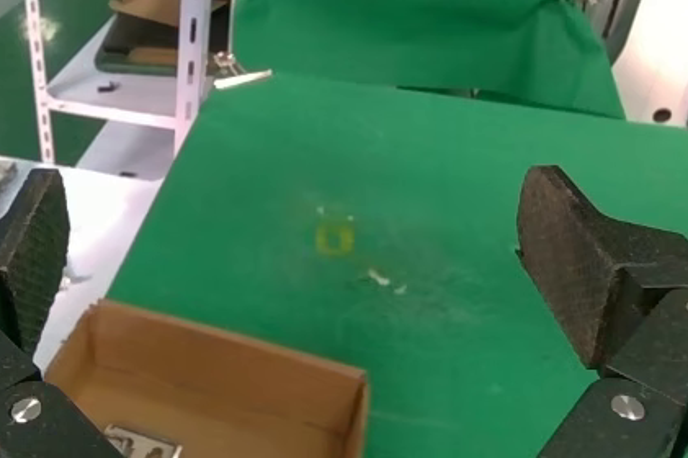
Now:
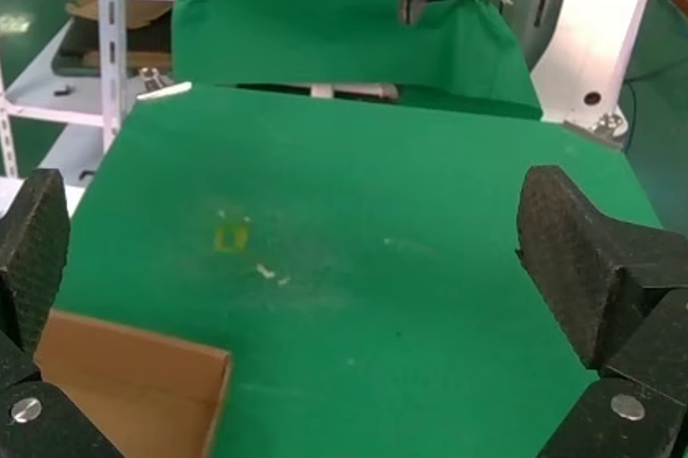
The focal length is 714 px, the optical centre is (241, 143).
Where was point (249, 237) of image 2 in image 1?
[355, 239]
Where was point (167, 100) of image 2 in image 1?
[246, 88]
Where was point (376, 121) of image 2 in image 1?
[479, 119]
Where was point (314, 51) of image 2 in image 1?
[386, 49]
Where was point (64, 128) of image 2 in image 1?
[103, 127]
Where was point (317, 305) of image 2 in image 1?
[444, 319]
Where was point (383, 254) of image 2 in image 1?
[511, 264]
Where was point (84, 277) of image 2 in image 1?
[170, 276]
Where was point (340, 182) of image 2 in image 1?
[450, 182]
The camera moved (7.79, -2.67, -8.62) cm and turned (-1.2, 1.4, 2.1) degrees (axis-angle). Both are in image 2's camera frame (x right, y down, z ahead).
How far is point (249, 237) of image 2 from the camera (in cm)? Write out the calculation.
Same point in image 1: (355, 239)
Lens distortion: small
Corrected for the turn = (355, 239) rotated by (1.2, -1.4, -2.1) degrees = (340, 220)
Disparity in x = 340 - 249 = 91 px
Pixels from centre = 340 - 241 = 99 px
Depth = (focal length · move right - pixels from centre · move ahead) / disparity = (714 · 7.79 - 99 · (-8.62)) / 91 = (5562.06 - (-853.38)) / 91 = 6415.44 / 91 = 70.5 cm
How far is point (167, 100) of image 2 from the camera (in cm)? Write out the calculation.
Same point in image 1: (246, 88)
Lens distortion: small
Corrected for the turn = (246, 88) rotated by (1.2, -1.4, -2.1) degrees = (226, 73)
Disparity in x = 226 - 167 = 59 px
Pixels from centre = 226 - 241 = -15 px
Depth = (focal length · move right - pixels from centre · move ahead) / disparity = (714 · 7.79 - (-15) · (-8.62)) / 59 = (5562.06 - 129.3) / 59 = 5432.76 / 59 = 92.1 cm
